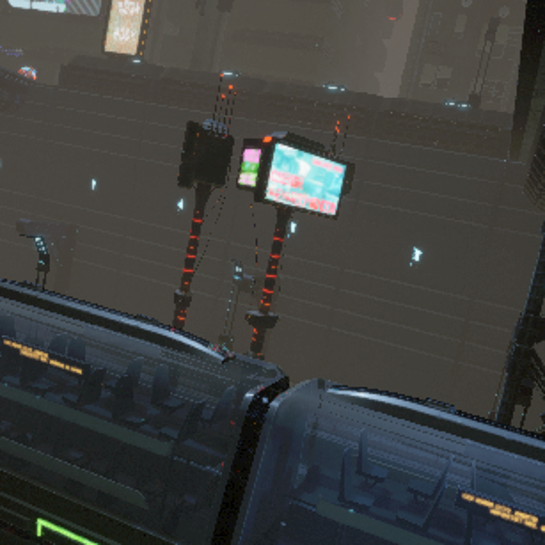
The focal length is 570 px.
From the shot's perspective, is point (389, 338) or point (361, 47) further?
point (361, 47)

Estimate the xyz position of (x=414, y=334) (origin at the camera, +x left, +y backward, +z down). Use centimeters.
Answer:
(-640, -2500, 281)

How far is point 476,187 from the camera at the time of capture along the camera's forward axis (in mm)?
23971

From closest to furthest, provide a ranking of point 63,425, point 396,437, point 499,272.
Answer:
point 63,425 → point 396,437 → point 499,272

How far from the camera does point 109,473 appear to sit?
1056 cm

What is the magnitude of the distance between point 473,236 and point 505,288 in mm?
2593

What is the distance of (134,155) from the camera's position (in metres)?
30.4

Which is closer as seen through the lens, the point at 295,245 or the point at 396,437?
the point at 396,437

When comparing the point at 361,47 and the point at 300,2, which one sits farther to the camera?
the point at 361,47

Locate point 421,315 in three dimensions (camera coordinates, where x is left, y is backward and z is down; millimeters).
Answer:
(-6686, -24878, 1926)

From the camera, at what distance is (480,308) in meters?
23.9

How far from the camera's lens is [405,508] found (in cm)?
863

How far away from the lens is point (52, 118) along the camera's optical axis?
106 ft

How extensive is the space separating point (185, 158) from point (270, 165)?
7.24 ft

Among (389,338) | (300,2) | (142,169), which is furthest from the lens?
(300,2)

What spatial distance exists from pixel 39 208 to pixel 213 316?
12076 mm

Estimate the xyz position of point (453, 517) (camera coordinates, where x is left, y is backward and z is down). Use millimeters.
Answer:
(-3093, -9310, 4177)

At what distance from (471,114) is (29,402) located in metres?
21.5

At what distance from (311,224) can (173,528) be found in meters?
18.6

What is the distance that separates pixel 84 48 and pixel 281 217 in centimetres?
3790

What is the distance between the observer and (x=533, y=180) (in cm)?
1876

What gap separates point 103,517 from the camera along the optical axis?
9608 millimetres

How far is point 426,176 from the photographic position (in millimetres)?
24748
